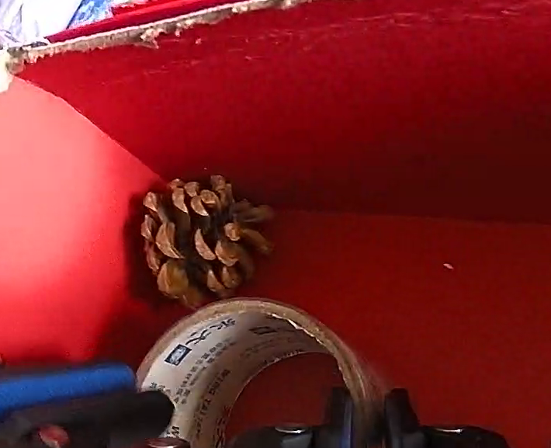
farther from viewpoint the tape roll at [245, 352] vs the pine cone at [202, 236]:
the pine cone
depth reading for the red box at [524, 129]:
15 cm
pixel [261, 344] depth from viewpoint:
18 cm
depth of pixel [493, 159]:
17 cm
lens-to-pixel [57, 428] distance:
12 cm
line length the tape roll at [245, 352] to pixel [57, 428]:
7 cm
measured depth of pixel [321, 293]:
23 cm
